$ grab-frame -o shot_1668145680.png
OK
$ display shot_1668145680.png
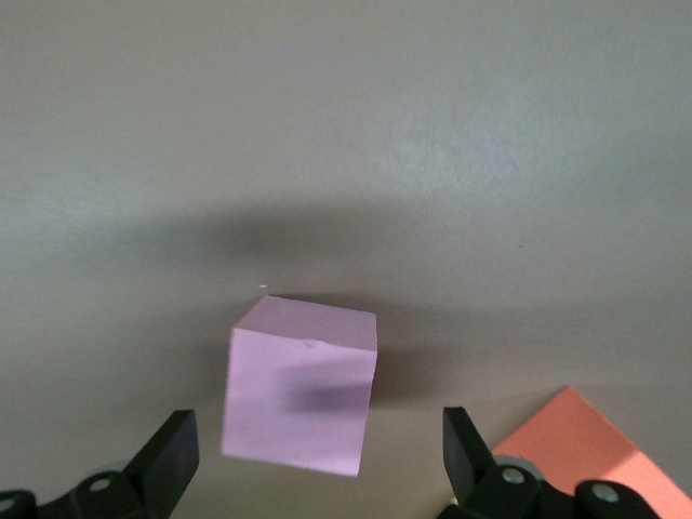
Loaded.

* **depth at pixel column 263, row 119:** 0.216 m
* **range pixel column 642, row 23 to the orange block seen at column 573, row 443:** 0.205 m
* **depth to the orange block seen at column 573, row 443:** 0.199 m
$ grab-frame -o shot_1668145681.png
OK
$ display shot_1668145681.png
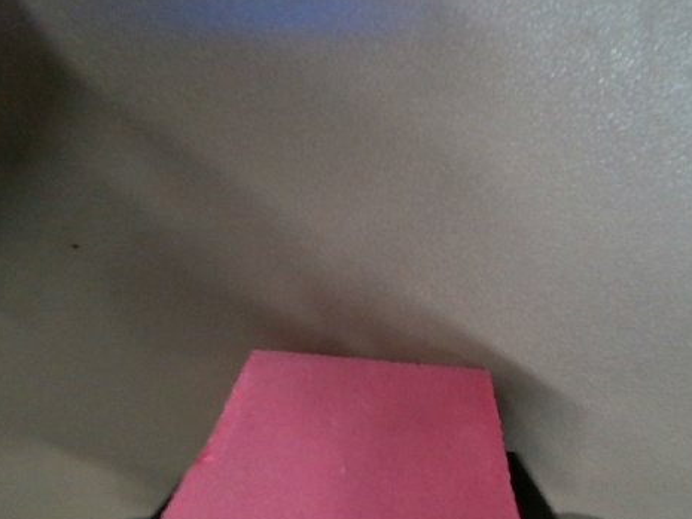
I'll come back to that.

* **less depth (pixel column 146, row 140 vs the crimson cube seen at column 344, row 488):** the crimson cube seen at column 344, row 488
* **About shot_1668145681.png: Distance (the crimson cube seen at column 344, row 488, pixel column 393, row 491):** 0.009 m
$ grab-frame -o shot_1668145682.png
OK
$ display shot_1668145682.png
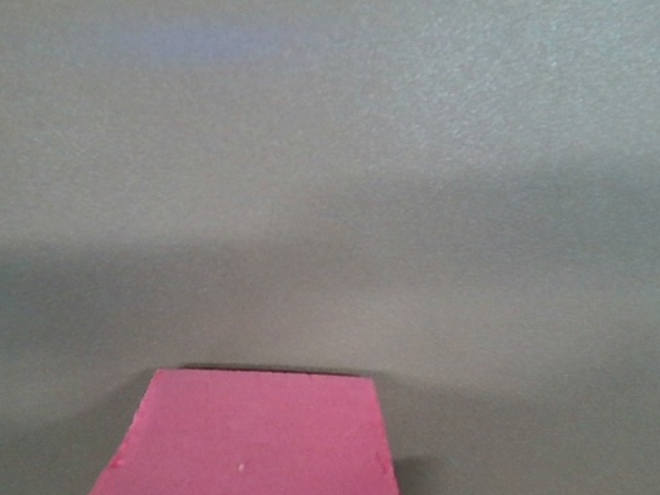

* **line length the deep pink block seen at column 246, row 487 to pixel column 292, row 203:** 0.074 m
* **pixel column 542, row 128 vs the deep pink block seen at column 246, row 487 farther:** pixel column 542, row 128
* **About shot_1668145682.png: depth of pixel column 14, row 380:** 0.145 m
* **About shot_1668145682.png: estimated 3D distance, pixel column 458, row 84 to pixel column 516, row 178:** 0.029 m
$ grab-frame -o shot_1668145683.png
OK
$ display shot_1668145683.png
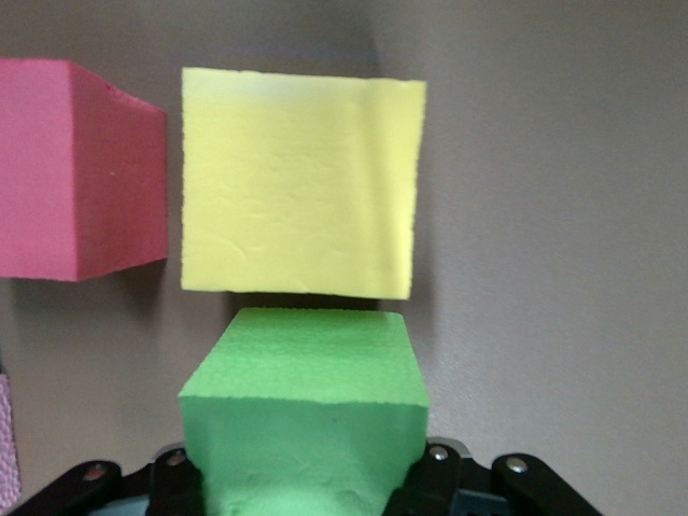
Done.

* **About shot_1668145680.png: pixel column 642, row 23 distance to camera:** 0.200 m
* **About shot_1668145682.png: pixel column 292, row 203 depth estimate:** 0.143 m
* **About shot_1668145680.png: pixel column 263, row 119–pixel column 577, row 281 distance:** 0.186 m
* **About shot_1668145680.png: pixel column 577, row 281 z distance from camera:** 0.221 m
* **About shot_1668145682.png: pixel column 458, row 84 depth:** 0.142 m
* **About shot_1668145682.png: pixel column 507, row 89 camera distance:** 0.143 m
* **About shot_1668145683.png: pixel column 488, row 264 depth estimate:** 0.172 m
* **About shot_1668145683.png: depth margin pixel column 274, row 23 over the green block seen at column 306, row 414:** 0.065 m
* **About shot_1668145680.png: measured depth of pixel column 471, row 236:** 0.220 m
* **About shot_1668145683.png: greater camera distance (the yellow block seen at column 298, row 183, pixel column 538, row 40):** pixel column 538, row 40
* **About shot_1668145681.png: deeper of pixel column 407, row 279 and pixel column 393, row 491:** pixel column 407, row 279
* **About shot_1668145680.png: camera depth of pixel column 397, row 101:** 0.212 m
